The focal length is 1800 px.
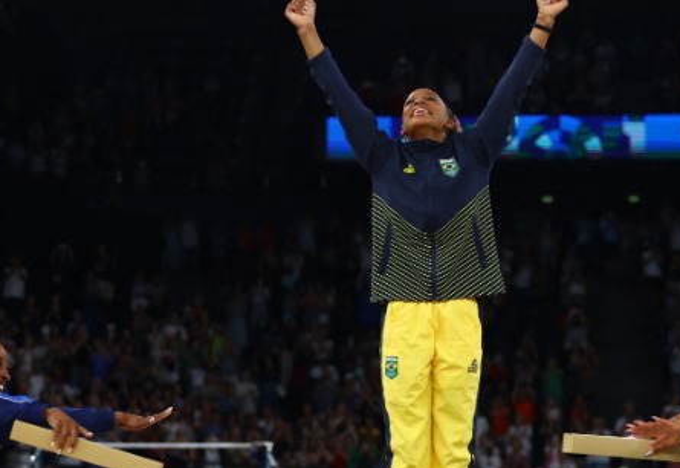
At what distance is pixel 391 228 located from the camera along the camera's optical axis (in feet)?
26.9

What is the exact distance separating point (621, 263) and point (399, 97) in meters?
4.55

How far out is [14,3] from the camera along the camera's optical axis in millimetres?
32347

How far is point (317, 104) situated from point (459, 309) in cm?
2176

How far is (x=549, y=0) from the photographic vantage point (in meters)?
8.39

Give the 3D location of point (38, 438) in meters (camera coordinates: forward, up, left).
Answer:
(7.57, -0.85, 1.25)

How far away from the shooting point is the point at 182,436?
886 inches

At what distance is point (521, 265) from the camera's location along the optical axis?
92.9 ft

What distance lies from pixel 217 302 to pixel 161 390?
13.6ft

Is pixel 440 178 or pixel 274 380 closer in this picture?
pixel 440 178

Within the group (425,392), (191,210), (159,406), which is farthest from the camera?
(191,210)

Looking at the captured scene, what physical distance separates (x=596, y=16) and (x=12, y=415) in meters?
26.1

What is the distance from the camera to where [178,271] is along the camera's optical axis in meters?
28.7

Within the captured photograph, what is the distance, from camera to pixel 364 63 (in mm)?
31695

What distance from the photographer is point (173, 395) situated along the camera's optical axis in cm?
2426

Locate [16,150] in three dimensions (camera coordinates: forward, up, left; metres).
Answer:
(29.00, 1.32, 5.14)

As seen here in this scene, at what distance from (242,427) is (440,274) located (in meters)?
15.5

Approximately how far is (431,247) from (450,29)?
26.1 m

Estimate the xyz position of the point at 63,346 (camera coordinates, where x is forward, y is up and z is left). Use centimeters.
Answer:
(2448, -152, 372)

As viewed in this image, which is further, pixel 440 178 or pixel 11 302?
pixel 11 302

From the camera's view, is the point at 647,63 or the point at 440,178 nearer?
the point at 440,178

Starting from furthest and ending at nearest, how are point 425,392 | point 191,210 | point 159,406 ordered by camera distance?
1. point 191,210
2. point 159,406
3. point 425,392

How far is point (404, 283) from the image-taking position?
8033mm
